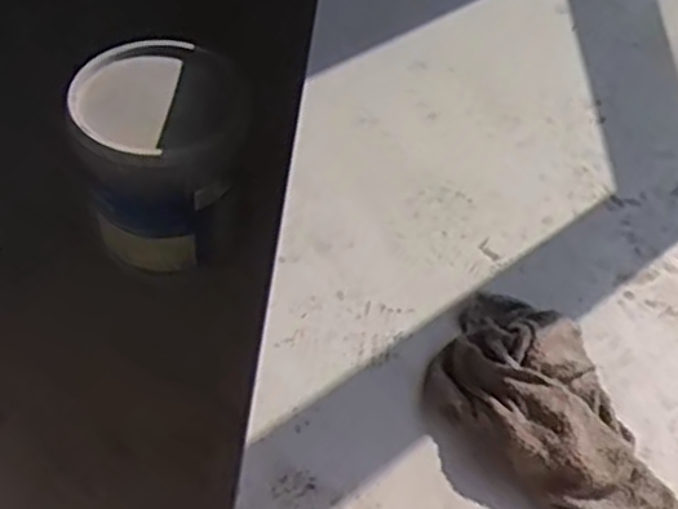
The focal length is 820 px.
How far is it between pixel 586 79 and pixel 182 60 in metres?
0.690

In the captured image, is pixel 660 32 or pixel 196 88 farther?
pixel 196 88

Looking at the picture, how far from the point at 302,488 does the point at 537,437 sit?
0.712 feet

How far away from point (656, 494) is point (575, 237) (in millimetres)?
317

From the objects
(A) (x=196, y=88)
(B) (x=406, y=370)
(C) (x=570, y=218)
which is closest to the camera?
(B) (x=406, y=370)

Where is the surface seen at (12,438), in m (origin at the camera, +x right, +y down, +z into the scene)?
(-0.578, 0.325, 1.402)

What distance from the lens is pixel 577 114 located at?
1.097m

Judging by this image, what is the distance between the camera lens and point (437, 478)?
0.747m

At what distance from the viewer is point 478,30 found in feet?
3.923

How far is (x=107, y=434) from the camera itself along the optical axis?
4.797ft

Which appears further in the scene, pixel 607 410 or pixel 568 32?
pixel 568 32

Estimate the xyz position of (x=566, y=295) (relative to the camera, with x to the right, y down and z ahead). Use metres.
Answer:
(0.245, 0.045, 0.901)

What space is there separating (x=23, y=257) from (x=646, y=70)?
1.156 metres

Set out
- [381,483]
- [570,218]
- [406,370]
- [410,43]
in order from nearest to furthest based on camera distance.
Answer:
[381,483] → [406,370] → [570,218] → [410,43]

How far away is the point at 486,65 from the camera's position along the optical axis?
114.7 centimetres

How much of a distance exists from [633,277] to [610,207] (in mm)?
104

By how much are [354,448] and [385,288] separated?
0.625ft

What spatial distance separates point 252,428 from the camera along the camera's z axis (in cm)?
75.9

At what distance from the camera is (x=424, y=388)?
0.802 metres

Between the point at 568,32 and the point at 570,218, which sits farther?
the point at 568,32

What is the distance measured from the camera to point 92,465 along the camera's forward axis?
4.748 ft

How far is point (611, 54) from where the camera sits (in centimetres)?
119.0

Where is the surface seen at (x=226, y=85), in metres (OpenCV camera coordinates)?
(-0.200, -0.294, 1.428)
